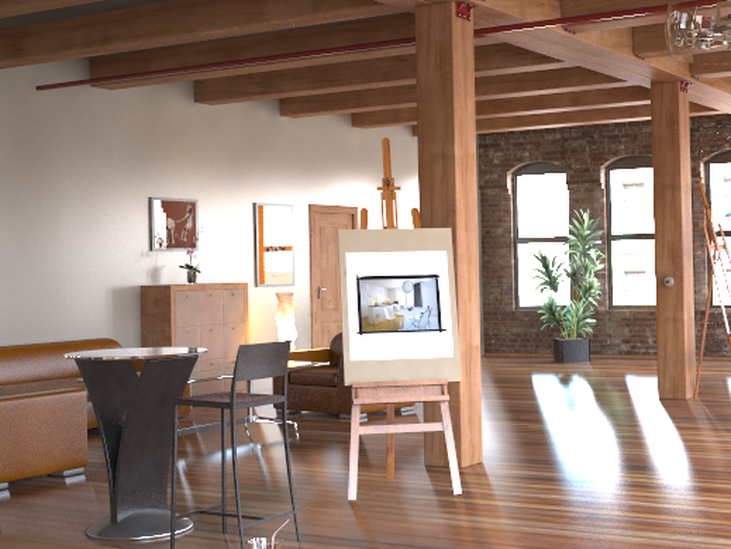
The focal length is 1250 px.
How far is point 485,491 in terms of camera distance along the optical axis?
7317mm

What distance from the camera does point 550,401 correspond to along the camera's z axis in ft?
39.4

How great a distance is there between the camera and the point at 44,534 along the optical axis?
21.5 ft

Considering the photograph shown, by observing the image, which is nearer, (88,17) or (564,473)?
(564,473)

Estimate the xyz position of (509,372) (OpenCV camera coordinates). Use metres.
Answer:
(1.80, 1.22, 15.52)

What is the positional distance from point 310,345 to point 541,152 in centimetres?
509

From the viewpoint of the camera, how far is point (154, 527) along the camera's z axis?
21.0 ft

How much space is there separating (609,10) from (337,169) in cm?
675

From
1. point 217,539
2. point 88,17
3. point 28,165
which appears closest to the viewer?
point 217,539

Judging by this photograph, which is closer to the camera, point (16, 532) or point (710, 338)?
point (16, 532)

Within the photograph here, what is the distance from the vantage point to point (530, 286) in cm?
1829

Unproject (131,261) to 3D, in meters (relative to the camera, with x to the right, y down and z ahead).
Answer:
(-2.30, -0.14, 12.53)

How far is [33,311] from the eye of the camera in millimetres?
11506

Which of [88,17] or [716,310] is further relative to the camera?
[716,310]

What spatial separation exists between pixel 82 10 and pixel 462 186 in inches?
142

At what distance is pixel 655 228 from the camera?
12.0m

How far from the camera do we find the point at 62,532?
6.57 metres

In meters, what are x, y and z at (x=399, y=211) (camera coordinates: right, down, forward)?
(0.46, -0.84, 16.66)

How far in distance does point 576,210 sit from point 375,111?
378cm

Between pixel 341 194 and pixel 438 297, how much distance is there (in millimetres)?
8140

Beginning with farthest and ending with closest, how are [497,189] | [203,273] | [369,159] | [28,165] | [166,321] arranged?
[497,189], [369,159], [203,273], [166,321], [28,165]

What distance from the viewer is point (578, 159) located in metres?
17.5

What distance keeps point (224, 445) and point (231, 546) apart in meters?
0.54
